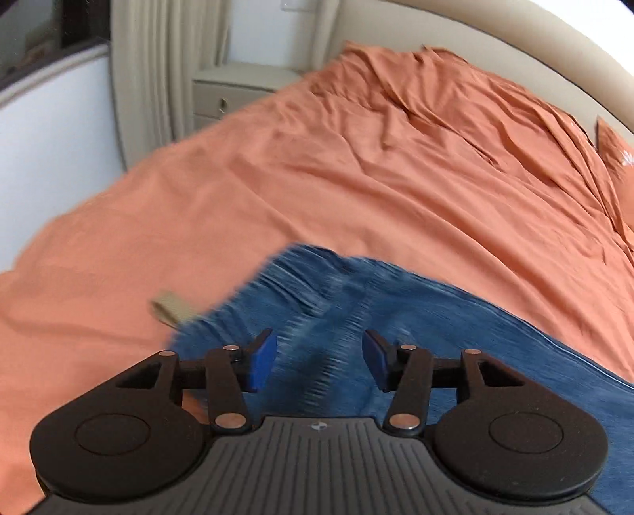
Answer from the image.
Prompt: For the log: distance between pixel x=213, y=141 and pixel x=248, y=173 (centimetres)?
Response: ~12.7 cm.

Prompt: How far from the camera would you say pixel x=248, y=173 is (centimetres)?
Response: ~36.6 cm.

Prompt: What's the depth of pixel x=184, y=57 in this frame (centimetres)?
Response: ~82.5 cm.

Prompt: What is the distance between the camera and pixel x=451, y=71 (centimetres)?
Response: ~62.6 cm.

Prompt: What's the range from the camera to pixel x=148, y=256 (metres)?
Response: ~0.258 m.

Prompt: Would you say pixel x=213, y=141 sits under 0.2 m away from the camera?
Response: Nope.

